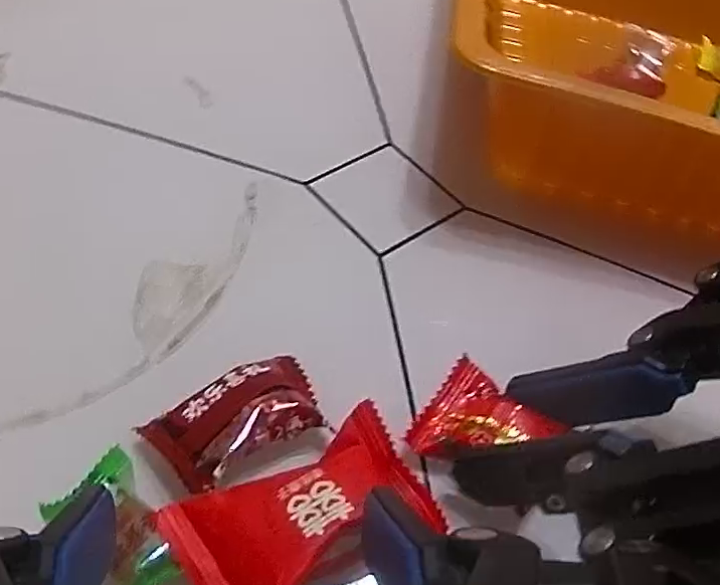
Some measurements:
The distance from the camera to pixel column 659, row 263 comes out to 11.2 in.
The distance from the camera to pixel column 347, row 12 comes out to 14.7 in.
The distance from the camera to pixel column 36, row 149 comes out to 11.4 in.
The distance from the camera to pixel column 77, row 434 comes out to 8.4 in.
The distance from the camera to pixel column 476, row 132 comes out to 12.7 in.
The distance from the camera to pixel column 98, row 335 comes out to 9.3 in.
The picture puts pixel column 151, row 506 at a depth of 8.0 in.
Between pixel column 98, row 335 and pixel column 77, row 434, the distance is 1.5 in.
